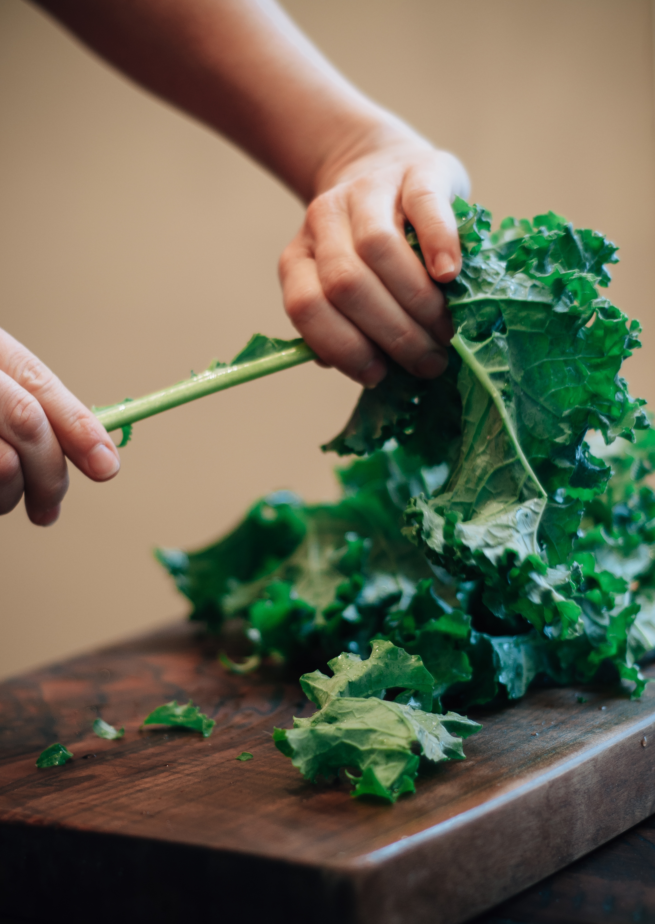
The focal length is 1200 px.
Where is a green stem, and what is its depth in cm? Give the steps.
Location: (202, 386)
Edge pixels: (99, 419), (313, 351)
Size in pixels = √((313 − 99)² + (419 − 351)²) = 225 px
Actual size ≈ 9.3 cm
Depth = focal length × actual size / size in pixels = 1200 × 9.3 / 225 = 49.6 cm
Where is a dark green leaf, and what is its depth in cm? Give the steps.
Location: (181, 717)
Edge pixels: (150, 712), (215, 723)
Size in pixels = √((215 − 150)² + (723 − 712)²) = 66 px
Actual size ≈ 2.7 cm
Depth = focal length × actual size / size in pixels = 1200 × 2.7 / 66 = 49.1 cm
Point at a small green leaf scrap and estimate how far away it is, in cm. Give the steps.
Location: (373, 724)
Edge pixels: (273, 732), (476, 723)
Size in pixels = √((476 − 273)² + (732 − 723)²) = 203 px
Actual size ≈ 7.1 cm
Depth = focal length × actual size / size in pixels = 1200 × 7.1 / 203 = 42.0 cm
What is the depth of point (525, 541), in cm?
43.4
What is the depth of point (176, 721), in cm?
49.0
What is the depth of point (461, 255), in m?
0.474
